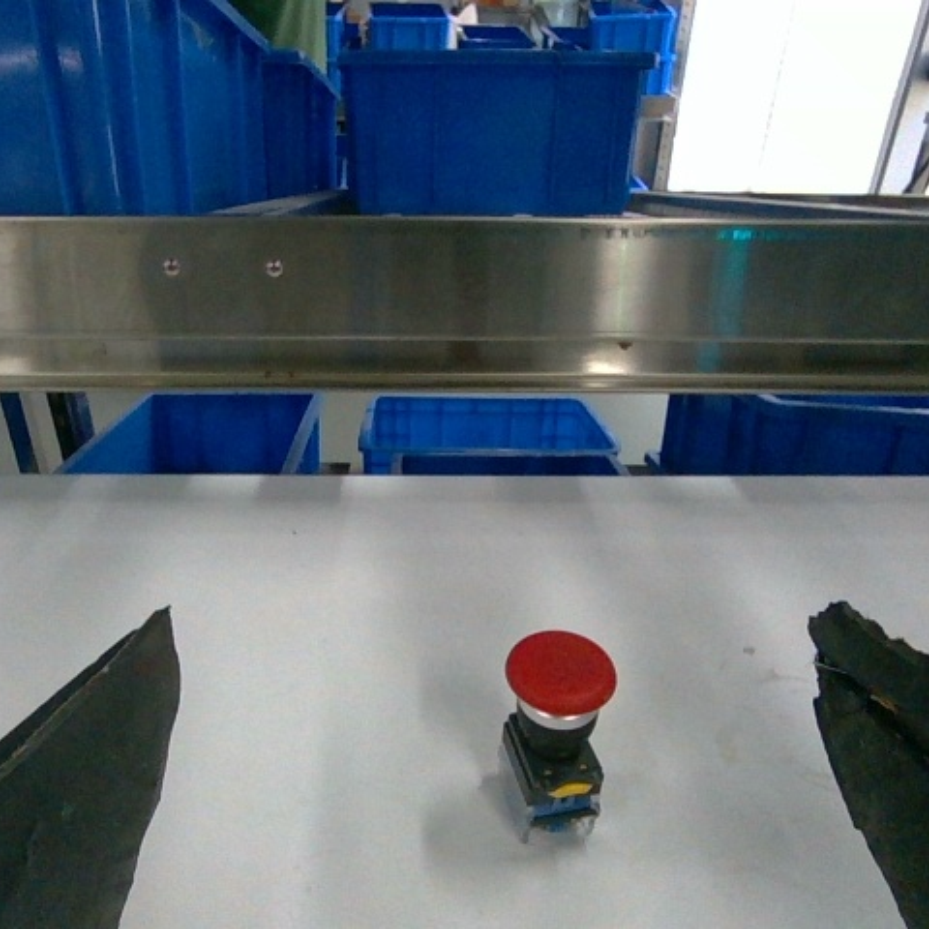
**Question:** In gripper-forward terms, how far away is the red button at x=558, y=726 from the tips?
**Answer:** about 0.110 meters

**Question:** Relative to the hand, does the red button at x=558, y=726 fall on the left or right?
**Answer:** right

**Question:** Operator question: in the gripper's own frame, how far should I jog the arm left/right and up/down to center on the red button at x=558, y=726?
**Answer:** 0.039 meters right; 0.137 meters down

